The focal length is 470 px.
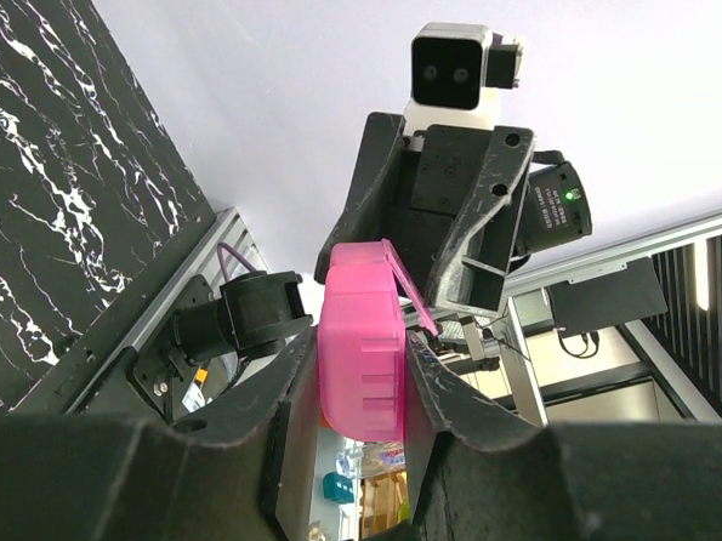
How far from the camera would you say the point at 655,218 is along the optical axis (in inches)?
31.56

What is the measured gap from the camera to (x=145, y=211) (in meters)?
0.559

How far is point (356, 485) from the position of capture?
881 millimetres

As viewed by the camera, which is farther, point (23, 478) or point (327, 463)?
point (327, 463)

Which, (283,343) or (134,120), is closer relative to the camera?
(283,343)

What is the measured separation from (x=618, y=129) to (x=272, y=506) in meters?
0.812

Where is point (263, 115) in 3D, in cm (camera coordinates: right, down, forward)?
(-14.7, -23.5, 72.0)

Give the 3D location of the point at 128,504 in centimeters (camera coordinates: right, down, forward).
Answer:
(-1.6, 1.6, 3.2)

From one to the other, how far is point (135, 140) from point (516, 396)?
980 mm

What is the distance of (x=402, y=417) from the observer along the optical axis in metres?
0.127

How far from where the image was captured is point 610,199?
78.4 cm

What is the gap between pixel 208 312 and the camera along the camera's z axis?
50.6 centimetres

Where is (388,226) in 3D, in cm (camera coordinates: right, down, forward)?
(1.5, -2.4, 26.3)

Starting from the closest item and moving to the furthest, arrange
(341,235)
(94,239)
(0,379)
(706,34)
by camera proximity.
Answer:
1. (341,235)
2. (0,379)
3. (94,239)
4. (706,34)

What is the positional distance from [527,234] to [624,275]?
76.4cm

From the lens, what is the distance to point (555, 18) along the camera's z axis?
64.3 cm

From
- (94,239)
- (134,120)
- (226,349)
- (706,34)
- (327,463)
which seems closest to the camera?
(94,239)

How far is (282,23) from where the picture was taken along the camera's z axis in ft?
2.156

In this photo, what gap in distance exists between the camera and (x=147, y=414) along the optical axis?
451mm

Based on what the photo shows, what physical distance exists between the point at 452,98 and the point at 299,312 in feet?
0.958

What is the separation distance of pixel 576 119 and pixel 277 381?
75.1 cm

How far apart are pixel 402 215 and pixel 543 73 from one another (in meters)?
0.546

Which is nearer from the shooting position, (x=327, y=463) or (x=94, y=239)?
(x=94, y=239)
